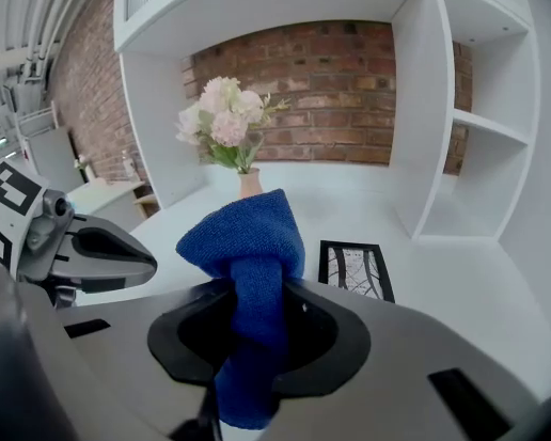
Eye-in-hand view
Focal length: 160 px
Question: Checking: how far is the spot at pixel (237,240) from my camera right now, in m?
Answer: ~0.088 meters

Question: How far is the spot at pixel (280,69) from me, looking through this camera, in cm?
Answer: ~38.6 centimeters

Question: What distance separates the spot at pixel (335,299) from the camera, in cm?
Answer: ~7.4 centimeters

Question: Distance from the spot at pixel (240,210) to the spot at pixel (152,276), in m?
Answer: ~0.133 meters

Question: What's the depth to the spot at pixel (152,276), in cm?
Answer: ~13.8 centimeters

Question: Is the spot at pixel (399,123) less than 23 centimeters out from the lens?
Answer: no

